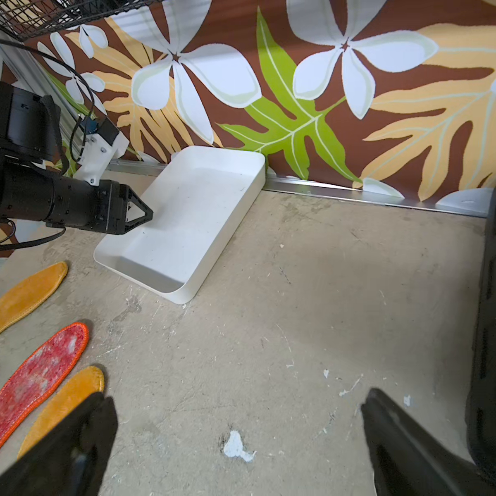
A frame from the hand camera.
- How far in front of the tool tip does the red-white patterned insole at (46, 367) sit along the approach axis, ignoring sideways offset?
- About 0.202 meters
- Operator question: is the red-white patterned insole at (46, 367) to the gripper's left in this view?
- Yes
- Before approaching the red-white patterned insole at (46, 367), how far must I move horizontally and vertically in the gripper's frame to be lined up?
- Left: 0.253 meters / down: 0.213 meters
